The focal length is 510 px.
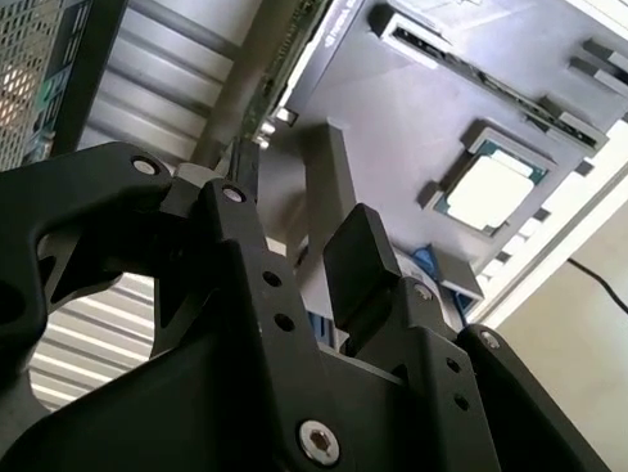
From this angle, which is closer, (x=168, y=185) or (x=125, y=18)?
(x=168, y=185)

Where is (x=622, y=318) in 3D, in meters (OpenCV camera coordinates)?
(0.922, 0.245, 1.586)

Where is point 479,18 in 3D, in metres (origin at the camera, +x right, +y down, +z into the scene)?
(0.089, -0.116, 0.272)

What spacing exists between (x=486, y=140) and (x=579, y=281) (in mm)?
1370

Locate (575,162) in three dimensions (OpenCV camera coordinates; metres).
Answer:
(0.163, -0.046, 0.325)

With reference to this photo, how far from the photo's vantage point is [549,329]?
159.0cm

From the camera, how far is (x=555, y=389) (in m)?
1.74

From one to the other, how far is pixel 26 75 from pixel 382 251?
16.9cm

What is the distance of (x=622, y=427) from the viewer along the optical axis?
1886 millimetres

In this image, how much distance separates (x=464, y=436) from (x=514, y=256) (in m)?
0.32

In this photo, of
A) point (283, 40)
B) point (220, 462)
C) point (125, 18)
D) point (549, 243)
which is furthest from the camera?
point (549, 243)

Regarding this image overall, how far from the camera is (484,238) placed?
35.2cm

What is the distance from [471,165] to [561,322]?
145.7 centimetres

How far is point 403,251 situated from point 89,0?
0.24m

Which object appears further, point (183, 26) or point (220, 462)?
point (183, 26)

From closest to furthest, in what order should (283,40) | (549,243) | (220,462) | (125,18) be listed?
1. (220,462)
2. (283,40)
3. (125,18)
4. (549,243)

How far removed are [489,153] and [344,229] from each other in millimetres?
183

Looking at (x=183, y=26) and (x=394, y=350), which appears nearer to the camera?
(x=394, y=350)

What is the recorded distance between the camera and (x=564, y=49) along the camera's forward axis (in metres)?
0.28

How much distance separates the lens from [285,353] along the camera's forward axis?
7.4 centimetres

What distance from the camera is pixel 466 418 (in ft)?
0.27

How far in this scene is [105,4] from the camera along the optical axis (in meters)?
0.24

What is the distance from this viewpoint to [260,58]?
0.915ft
